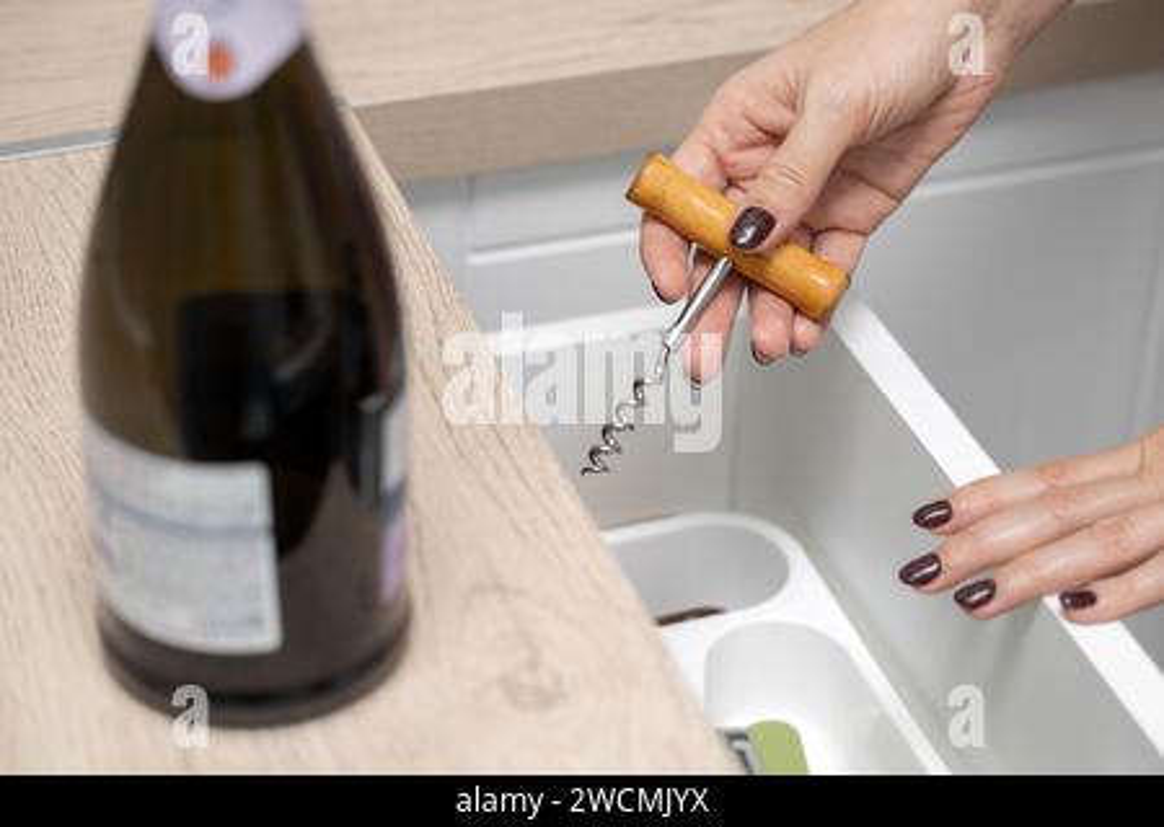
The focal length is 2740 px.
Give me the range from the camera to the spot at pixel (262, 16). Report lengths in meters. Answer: 0.589 meters
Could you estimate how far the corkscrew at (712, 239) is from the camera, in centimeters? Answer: 85.7 centimeters
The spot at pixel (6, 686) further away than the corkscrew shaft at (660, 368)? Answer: nope
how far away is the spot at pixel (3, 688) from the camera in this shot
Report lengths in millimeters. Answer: 650 millimeters
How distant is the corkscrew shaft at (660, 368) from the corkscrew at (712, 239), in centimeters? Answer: 4.5 centimeters
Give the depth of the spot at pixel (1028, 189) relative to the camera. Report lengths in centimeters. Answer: 107.3 centimeters
